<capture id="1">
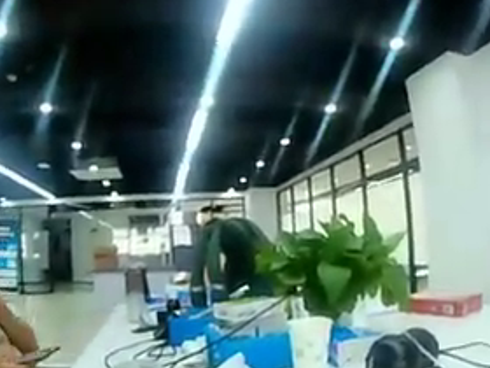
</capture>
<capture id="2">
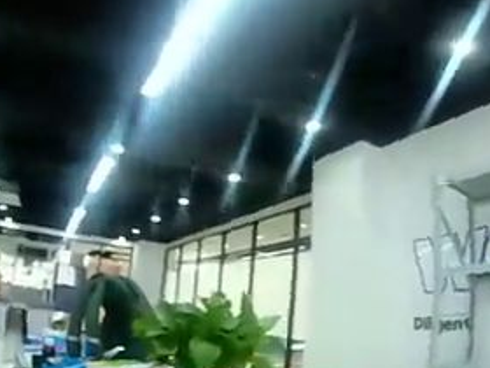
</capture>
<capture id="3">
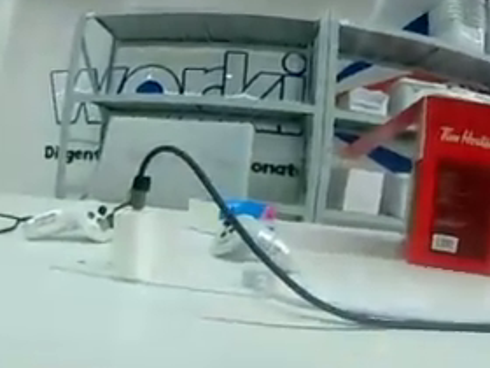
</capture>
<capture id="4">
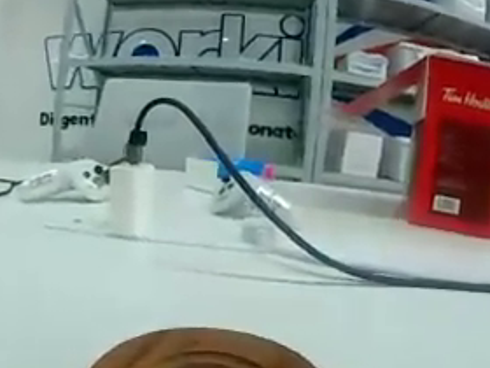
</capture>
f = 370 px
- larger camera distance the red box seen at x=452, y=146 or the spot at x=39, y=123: The spot at x=39, y=123.
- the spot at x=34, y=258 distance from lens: 0.25 m.
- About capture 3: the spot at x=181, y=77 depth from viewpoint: 2.55 m.
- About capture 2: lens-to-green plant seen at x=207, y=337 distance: 0.77 m.
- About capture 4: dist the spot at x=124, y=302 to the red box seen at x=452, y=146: 0.50 m.
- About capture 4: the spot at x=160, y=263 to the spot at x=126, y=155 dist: 0.12 m.
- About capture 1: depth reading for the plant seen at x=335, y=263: 0.75 m.
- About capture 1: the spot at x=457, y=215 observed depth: 2.84 m.
